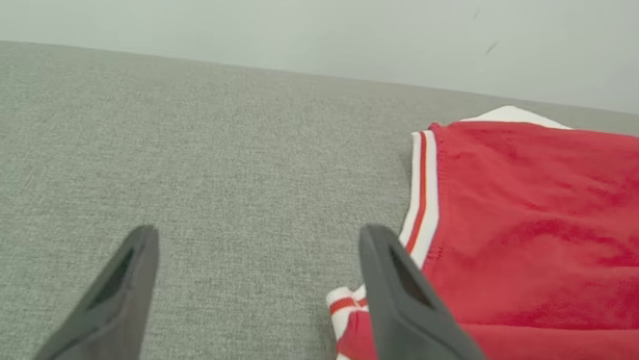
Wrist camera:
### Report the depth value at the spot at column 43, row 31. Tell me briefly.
That's 21.1 inches.

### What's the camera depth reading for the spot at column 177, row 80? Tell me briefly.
14.0 inches or so.

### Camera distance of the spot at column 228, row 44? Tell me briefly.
The camera is 22.8 inches from the spot at column 228, row 44.

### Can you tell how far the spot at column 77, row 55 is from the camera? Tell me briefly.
Somewhere near 14.8 inches.

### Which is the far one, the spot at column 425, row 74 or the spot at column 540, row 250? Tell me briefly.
Farther: the spot at column 425, row 74

